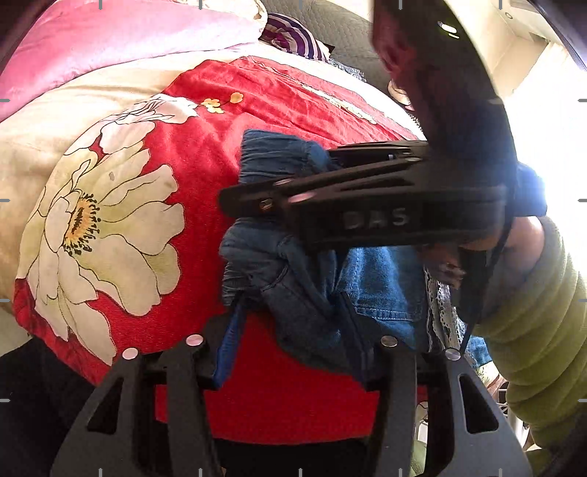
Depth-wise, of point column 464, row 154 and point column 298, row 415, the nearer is point column 464, row 154.
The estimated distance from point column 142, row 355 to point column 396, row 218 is 101 mm.
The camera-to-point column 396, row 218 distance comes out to 66 mm.
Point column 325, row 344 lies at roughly 108 mm from the camera.
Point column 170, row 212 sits 121 mm from the camera.
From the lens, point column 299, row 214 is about 73 mm away.
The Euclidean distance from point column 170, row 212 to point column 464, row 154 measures 153 mm.
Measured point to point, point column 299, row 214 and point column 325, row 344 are 73 mm apart.
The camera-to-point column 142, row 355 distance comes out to 61 mm.
